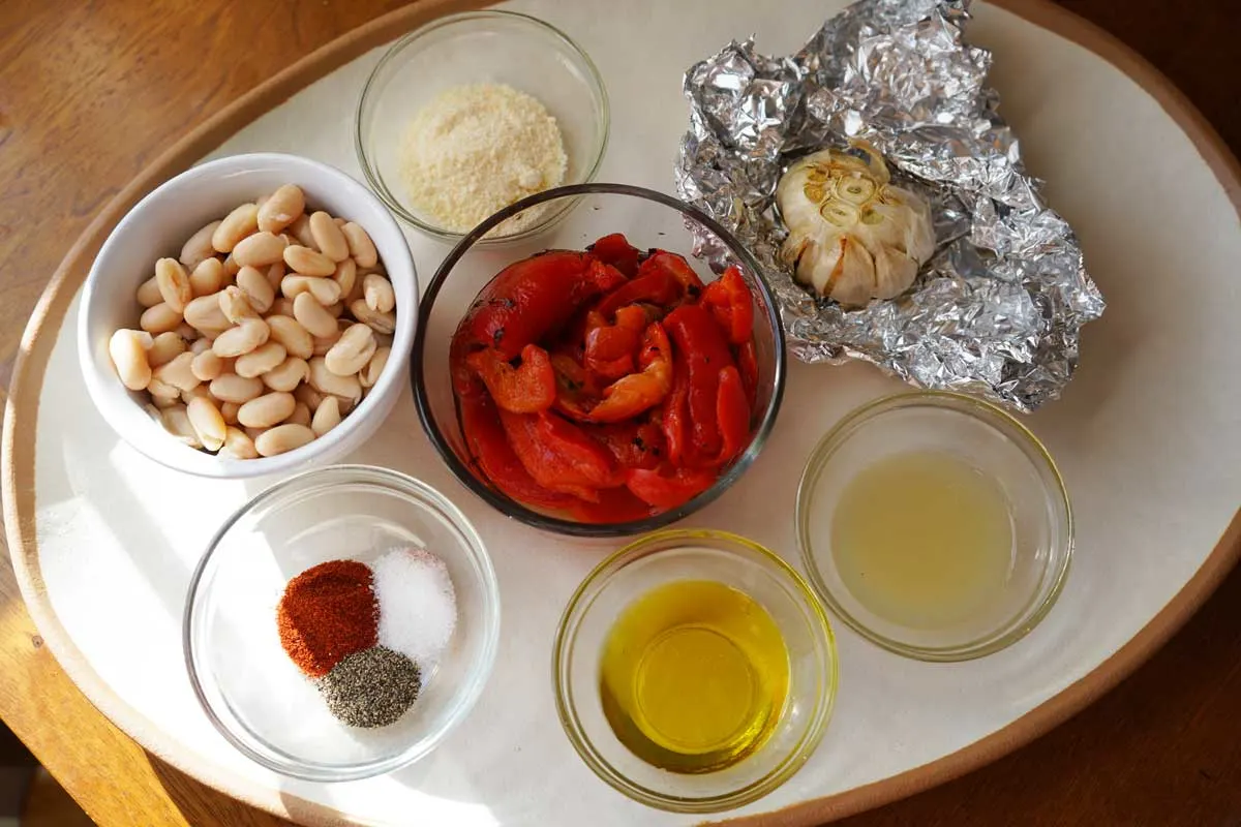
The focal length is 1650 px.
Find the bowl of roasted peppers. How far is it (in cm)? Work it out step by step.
Position in the image: (597, 366)
Endpoints: (415, 380), (783, 347)
Span in the image = sqrt((783 - 415)^2 + (380 - 347)^2) = 369 px
True span ≈ 13.2 cm
Distance from the camera = focal length * true span / span in the image = 1650 * 13.2 / 369 = 59.0 cm
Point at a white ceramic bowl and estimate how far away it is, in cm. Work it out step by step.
Position in the image: (168, 240)
Endpoints: (83, 366), (398, 227)
Span in the image = sqrt((398 - 83)^2 + (366 - 227)^2) = 344 px
True span ≈ 12.4 cm
Distance from the camera = focal length * true span / span in the image = 1650 * 12.4 / 344 = 59.5 cm
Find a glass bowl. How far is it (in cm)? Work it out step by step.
Position in the image: (577, 232)
Endpoints: (414, 373), (763, 284)
Span in the image = sqrt((763 - 414)^2 + (373 - 284)^2) = 360 px
True span ≈ 13.3 cm
Distance from the camera = focal length * true span / span in the image = 1650 * 13.3 / 360 = 61.0 cm
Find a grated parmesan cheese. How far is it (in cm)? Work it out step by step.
Position in the image: (480, 155)
Endpoints: (403, 178), (560, 132)
Span in the image = sqrt((560 - 403)^2 + (178 - 132)^2) = 164 px
True span ≈ 6.3 cm
Distance from the camera = focal length * true span / span in the image = 1650 * 6.3 / 164 = 63.4 cm
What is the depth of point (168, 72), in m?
0.675
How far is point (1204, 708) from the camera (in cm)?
64.0
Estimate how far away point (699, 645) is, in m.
0.610
